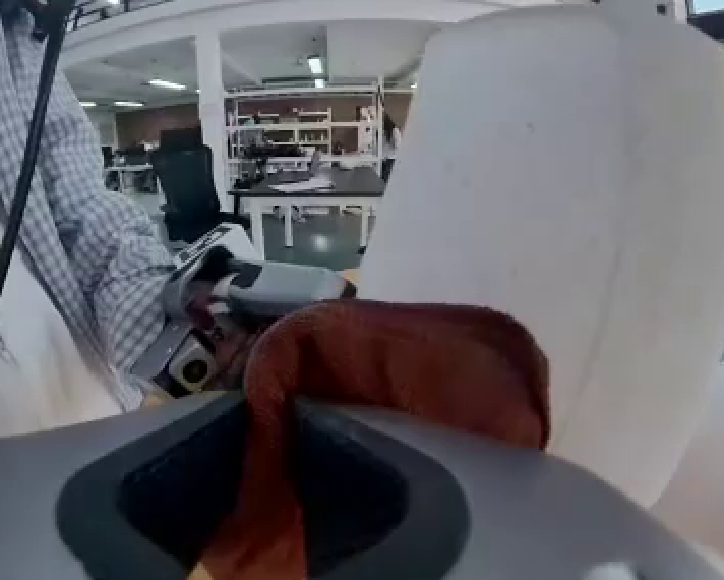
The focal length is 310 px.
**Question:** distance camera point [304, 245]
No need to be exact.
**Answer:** About 2.8 m

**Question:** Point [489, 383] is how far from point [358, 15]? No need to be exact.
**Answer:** About 3.7 m

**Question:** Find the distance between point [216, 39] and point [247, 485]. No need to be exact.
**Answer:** About 3.9 m

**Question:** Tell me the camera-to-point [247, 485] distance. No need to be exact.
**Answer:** About 0.1 m

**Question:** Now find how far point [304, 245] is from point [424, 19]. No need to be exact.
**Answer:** About 2.7 m

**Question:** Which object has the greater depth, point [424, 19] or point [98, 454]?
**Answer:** Point [424, 19]

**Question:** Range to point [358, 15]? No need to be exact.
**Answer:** About 2.5 m

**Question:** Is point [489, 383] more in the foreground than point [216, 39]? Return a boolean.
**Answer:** True

